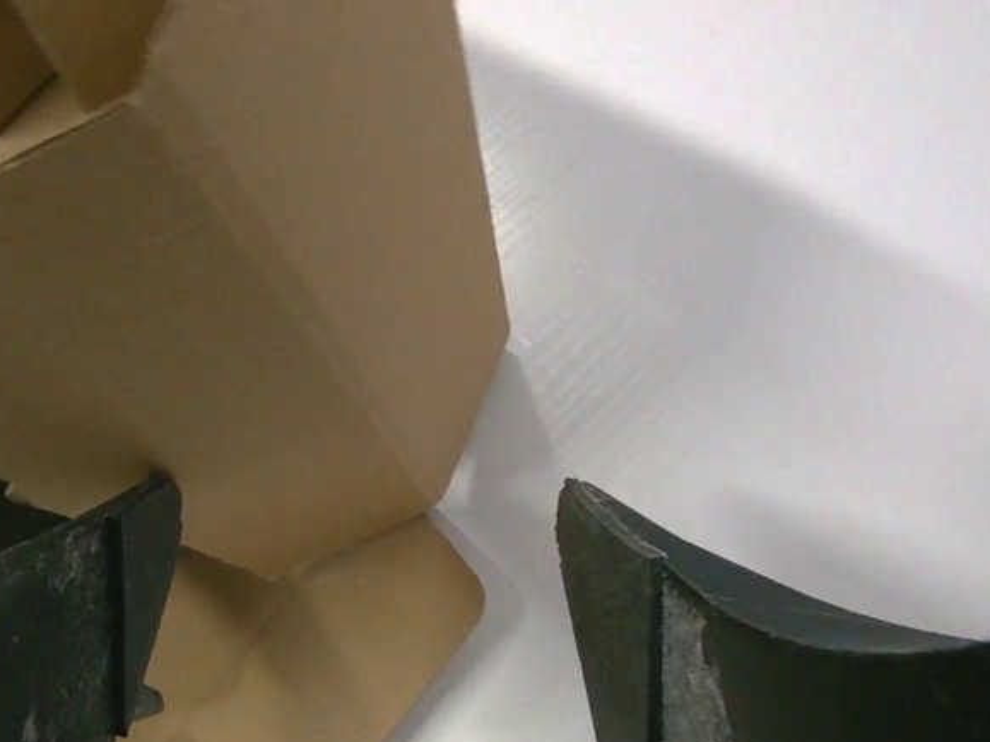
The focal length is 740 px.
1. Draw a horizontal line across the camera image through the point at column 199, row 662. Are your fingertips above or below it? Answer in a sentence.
In the camera image, the fingertips are above the point at column 199, row 662.
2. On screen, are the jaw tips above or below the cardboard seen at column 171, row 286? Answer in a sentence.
In the camera image, the jaw tips are below the cardboard seen at column 171, row 286.
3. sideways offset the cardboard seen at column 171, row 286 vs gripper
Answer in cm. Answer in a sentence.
Taken left-right from the claw, the cardboard seen at column 171, row 286 is located 2.5 centimetres left.
